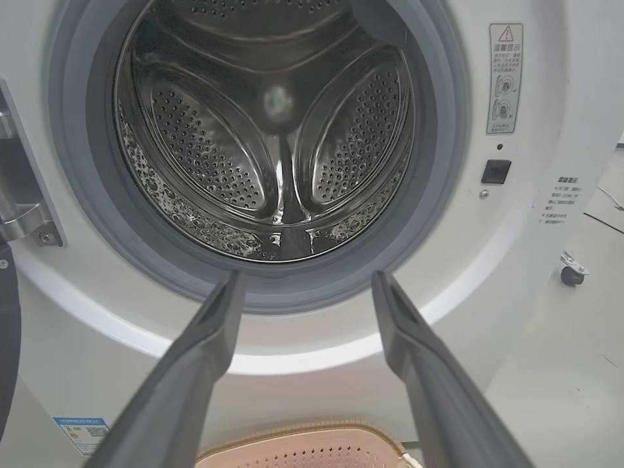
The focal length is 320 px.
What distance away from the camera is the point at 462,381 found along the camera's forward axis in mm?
66

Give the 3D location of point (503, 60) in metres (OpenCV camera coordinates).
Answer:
(0.139, -0.126, 0.230)

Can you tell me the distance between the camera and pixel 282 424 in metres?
0.396

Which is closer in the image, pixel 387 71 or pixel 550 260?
pixel 550 260

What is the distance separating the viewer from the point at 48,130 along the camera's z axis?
0.241 meters

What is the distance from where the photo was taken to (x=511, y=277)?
0.310 m

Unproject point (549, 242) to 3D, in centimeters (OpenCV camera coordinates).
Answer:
(22.3, 0.8, 29.1)

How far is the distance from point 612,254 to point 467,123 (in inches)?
50.43

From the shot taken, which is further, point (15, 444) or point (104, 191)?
point (15, 444)

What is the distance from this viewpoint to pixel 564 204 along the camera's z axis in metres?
0.273

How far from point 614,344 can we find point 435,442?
1.000 meters

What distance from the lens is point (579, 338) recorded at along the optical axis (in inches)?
29.22

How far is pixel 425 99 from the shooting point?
261 mm

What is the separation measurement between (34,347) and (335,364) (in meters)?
0.337

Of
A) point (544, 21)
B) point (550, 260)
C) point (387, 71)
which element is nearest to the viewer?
point (544, 21)

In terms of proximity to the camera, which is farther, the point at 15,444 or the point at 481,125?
the point at 15,444

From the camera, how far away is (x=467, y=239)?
304 mm

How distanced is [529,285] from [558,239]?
0.055 metres

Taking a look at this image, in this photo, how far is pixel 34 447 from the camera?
389 mm

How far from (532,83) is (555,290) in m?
0.899

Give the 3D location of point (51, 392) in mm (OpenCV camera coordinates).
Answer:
(-313, 191, 361)

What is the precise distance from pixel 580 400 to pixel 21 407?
0.962 meters

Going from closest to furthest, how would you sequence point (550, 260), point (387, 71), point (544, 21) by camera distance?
1. point (544, 21)
2. point (550, 260)
3. point (387, 71)
